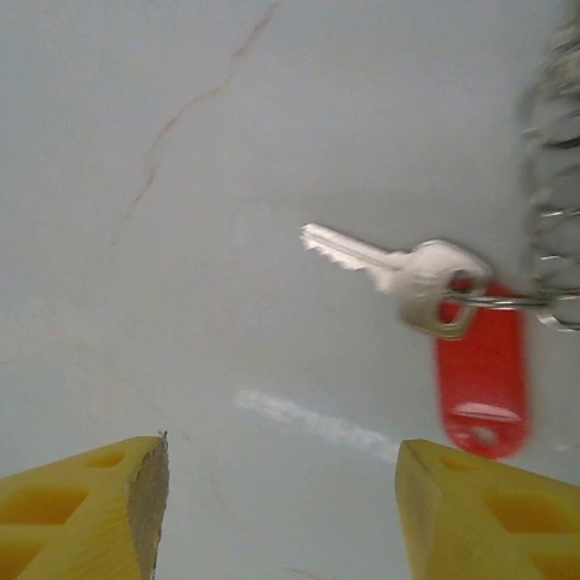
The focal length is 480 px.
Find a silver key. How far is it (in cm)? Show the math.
Pixel: (393, 268)
Edges: (306, 225), (448, 293)
Apparent size = √((448 − 306)² + (293 − 225)²) = 157 px
Actual size ≈ 4.4 cm
Distance from the camera = focal length × actual size / apparent size = 480 × 4.4 / 157 = 13.5 cm
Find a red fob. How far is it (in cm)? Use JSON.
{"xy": [481, 377], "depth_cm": 12.4}
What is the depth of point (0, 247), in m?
0.217
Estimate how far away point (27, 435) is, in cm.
23.8
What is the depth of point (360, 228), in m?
0.133
